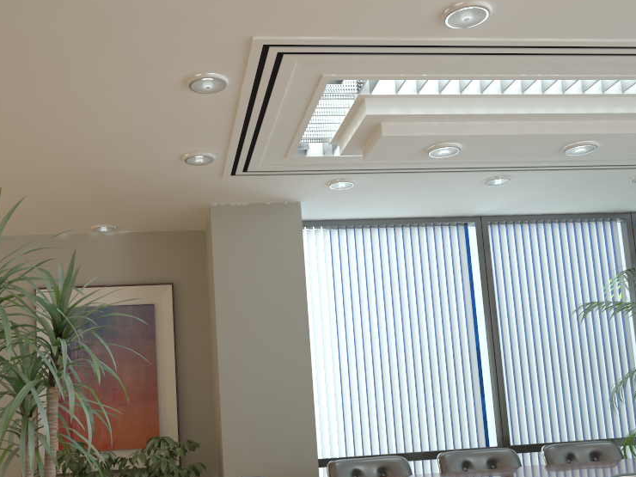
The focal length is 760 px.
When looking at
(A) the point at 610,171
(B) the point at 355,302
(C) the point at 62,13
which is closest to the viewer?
(C) the point at 62,13

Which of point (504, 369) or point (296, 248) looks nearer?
point (296, 248)

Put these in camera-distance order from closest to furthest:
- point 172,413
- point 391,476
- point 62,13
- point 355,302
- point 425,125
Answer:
point 62,13 → point 425,125 → point 391,476 → point 172,413 → point 355,302

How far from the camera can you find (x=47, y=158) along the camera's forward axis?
16.8 ft

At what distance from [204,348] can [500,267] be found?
3.08m

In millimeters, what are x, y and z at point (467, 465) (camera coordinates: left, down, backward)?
(-1139, 1733, -5746)

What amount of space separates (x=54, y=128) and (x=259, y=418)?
9.52ft

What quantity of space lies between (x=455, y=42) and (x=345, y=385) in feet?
13.2

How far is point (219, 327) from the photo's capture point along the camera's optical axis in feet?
20.7

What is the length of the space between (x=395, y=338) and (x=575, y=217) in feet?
7.36

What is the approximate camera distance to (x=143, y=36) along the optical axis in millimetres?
3646

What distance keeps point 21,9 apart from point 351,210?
13.8 feet

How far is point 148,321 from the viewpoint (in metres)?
7.08

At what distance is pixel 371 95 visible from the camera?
15.0 feet

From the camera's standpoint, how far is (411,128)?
4.75 m

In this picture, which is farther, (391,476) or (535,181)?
(535,181)

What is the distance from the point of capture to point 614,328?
7.85 metres

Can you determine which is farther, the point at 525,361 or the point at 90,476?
the point at 525,361

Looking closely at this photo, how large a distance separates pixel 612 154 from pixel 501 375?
2727mm

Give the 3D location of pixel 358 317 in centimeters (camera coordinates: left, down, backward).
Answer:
(-39, 77, -736)

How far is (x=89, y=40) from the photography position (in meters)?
3.64

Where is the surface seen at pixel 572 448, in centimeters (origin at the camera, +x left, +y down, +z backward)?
(-199, 164, -594)

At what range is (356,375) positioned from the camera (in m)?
7.23
